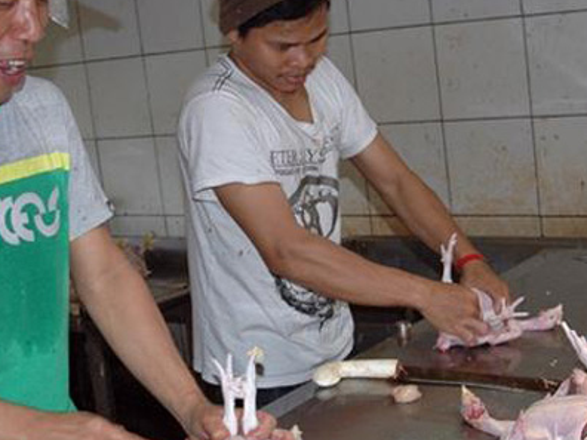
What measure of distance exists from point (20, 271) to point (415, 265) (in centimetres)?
174

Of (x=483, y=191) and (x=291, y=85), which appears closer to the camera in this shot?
(x=291, y=85)

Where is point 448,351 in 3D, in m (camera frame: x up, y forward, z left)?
(-0.27, 2.09, -0.31)

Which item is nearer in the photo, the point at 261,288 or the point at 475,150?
the point at 261,288

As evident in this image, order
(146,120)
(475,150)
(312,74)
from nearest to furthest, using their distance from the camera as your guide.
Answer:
(312,74)
(475,150)
(146,120)

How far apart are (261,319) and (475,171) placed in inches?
41.9

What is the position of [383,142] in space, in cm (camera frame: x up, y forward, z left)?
(20, 263, -23)

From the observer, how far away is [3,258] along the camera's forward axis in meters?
1.66

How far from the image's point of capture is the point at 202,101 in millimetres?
2242

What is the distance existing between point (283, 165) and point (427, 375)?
59 cm

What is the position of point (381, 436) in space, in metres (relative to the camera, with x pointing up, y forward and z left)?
(-0.36, 1.70, -0.15)

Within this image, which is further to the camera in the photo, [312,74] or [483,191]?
[483,191]

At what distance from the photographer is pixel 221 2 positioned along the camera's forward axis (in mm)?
2263

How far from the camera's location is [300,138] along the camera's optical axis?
2.32 metres

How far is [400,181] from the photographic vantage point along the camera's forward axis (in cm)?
264

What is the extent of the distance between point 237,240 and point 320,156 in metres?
0.28

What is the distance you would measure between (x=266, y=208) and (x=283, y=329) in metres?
0.30

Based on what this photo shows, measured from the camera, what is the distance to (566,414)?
5.17 feet

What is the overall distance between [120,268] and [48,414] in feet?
1.43

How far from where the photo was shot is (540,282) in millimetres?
2482

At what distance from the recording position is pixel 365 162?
2635mm

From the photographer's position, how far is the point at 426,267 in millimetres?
3180

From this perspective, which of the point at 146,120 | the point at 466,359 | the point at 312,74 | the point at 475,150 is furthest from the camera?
the point at 146,120
